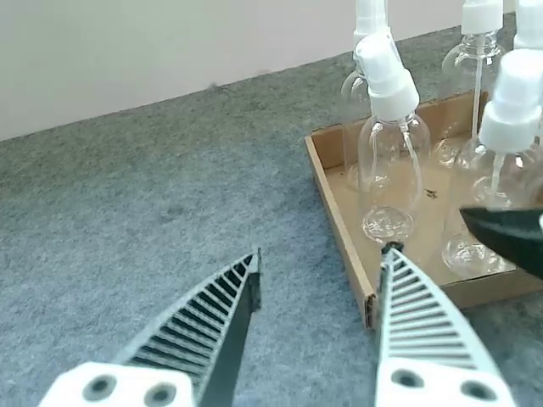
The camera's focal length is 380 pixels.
the point at (x=190, y=369) distance from lens - 0.085 metres
more distant of the point at (x=198, y=134) / the point at (x=441, y=376) - the point at (x=198, y=134)
camera depth of the point at (x=510, y=116) - 0.159 metres
range to the point at (x=49, y=183) - 0.405 metres
the point at (x=162, y=260) depth - 0.306 metres
the point at (x=496, y=289) depth (from camera) - 0.218 metres
spatial distance the point at (x=49, y=183) to the point at (x=190, y=369) - 0.390 metres
measured distance the point at (x=198, y=134) to the point at (x=496, y=289) - 0.310 metres
